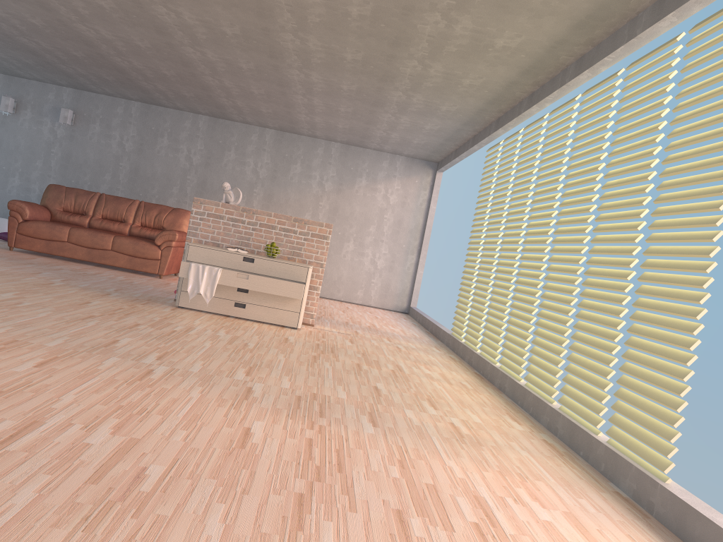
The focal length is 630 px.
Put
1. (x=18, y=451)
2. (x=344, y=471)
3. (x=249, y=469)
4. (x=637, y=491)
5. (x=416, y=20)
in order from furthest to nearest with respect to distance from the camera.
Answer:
1. (x=416, y=20)
2. (x=637, y=491)
3. (x=344, y=471)
4. (x=249, y=469)
5. (x=18, y=451)

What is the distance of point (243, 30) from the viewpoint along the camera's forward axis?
5258 mm

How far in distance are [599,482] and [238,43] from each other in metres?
4.65

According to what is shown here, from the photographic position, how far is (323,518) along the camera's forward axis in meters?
1.93

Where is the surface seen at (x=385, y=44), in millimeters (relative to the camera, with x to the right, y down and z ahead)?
(191, -1779, 4907)

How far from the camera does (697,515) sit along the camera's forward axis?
2275mm

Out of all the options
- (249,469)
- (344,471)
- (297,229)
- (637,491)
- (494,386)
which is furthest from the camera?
(297,229)

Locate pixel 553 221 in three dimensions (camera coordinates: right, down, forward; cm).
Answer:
(136, -35, 444)

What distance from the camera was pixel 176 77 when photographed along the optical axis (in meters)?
7.49

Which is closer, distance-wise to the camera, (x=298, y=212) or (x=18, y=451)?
(x=18, y=451)

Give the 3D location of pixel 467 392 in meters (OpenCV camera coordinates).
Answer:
(0.74, 0.86, 4.42)

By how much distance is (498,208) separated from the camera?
19.4 ft

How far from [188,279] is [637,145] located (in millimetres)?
3828

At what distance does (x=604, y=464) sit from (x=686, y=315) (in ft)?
2.82

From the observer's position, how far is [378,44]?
4938 millimetres

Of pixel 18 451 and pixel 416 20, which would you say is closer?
pixel 18 451

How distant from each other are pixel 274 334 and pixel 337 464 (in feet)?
9.76

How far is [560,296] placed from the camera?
4.06m

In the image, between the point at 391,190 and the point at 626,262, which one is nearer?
the point at 626,262

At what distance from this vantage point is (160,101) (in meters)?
9.34

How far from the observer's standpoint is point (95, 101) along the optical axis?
9677mm

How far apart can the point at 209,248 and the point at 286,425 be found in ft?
10.9

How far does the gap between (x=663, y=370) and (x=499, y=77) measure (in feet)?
10.5
